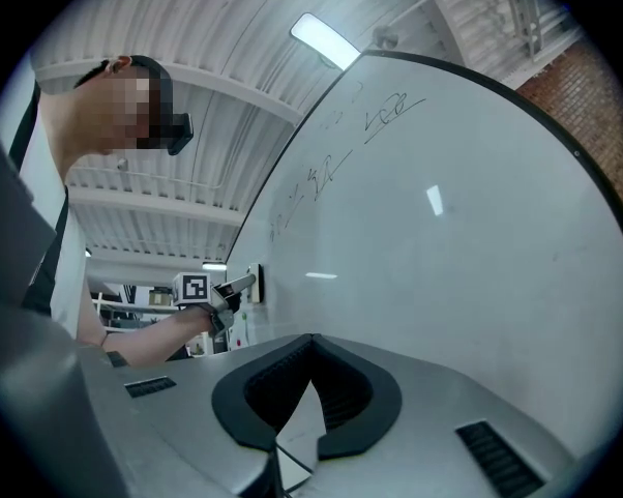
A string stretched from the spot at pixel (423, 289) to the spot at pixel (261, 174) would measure 205 cm.
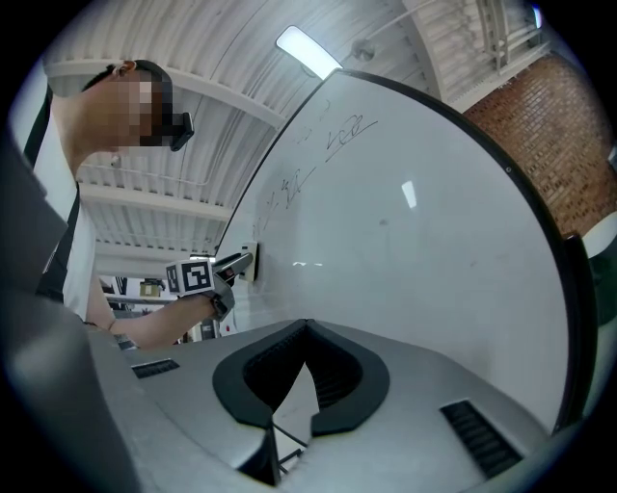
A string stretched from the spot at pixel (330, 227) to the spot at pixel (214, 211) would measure 235 cm.
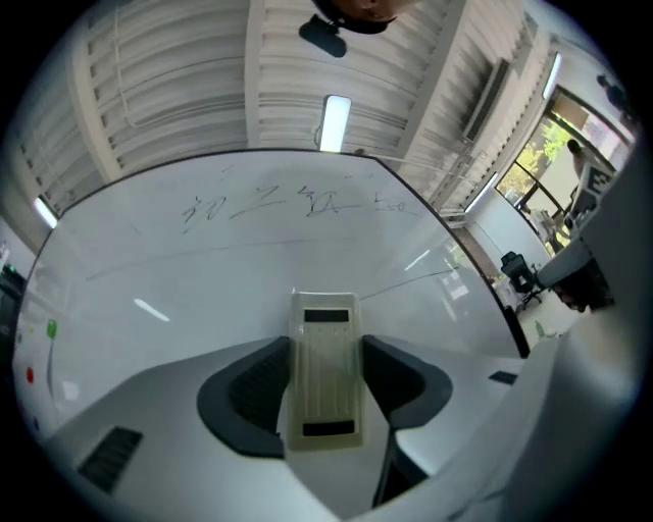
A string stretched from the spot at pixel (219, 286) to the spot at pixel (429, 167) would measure 288 cm.
